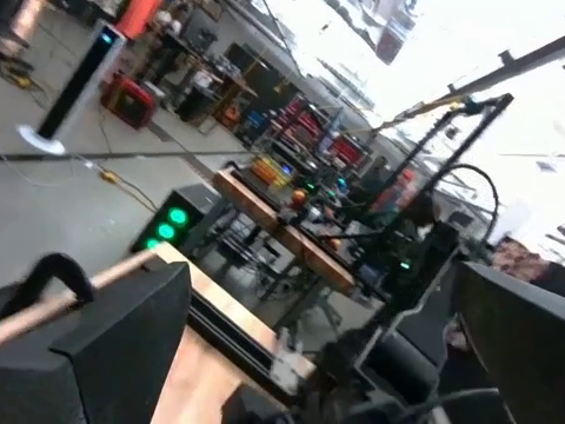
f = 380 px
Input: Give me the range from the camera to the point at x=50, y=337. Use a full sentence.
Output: The image puts the point at x=50, y=337 at a depth of 7 cm.
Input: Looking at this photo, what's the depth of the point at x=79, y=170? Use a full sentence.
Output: The point at x=79, y=170 appears at a camera distance of 270 cm.
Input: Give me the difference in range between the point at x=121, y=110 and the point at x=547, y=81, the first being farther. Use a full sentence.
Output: Taking the point at x=547, y=81 as the reference, the point at x=121, y=110 is farther away by 59 cm.
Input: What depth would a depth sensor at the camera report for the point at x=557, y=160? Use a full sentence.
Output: The camera sees the point at x=557, y=160 at a depth of 443 cm.
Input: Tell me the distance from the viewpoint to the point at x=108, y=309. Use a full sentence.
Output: Relative to the camera, the point at x=108, y=309 sits at a depth of 8 cm.
